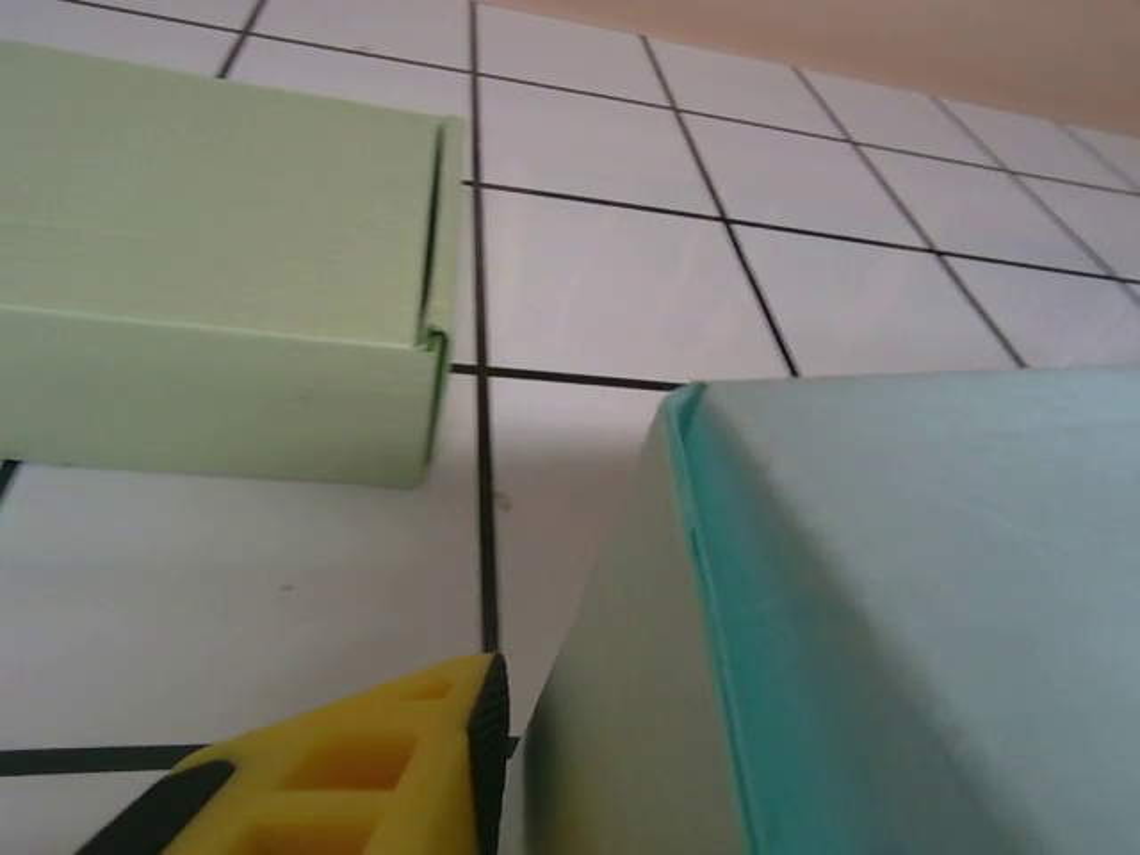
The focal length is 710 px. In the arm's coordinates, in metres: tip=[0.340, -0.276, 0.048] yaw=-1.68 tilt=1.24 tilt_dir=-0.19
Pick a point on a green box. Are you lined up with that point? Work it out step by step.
Green box: pixel (227, 253)
Where the gripper would land if lowered vertically: (577, 688)
Offset right in the picture ~ -0.073 m
Offset up in the picture ~ 0.085 m
Picture right, in the arm's axes = (cos(yaw), sin(yaw)) = (cos(-1.68), sin(-1.68)) = (-0.109, -0.994)
Picture up, in the arm's axes = (-sin(yaw), cos(yaw)) = (0.994, -0.109)
Move = offset right * picture right + offset up * picture up = -0.073 * (-0.109, -0.994) + 0.085 * (0.994, -0.109) = (0.092, 0.063) m
Goal = tip + move = (0.340, -0.276) + (0.092, 0.063) = (0.432, -0.213) m
Length of the move = sqrt(0.092**2 + 0.063**2) = 0.112 m
Lined up (within 0.02 m)? 0.112 >= 0.02, so no
